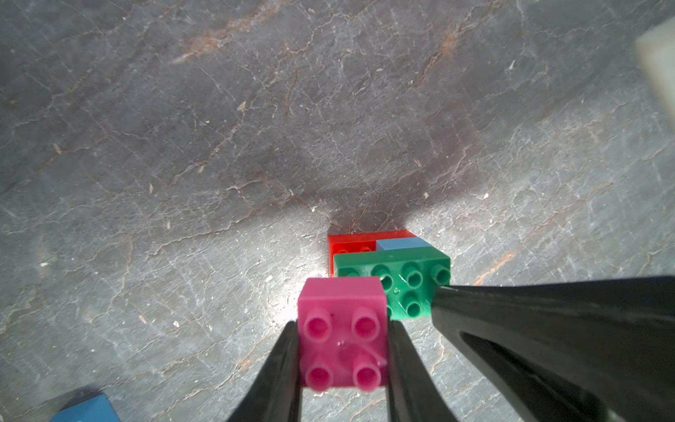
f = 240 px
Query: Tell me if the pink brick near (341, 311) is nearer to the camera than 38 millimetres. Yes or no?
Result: no
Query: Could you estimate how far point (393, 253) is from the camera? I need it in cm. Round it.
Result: 14 centimetres
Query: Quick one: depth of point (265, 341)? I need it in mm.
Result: 179 millimetres
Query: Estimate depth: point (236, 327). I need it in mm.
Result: 174 millimetres
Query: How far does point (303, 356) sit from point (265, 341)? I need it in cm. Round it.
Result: 12 centimetres
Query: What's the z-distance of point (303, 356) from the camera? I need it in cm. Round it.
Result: 8 centimetres
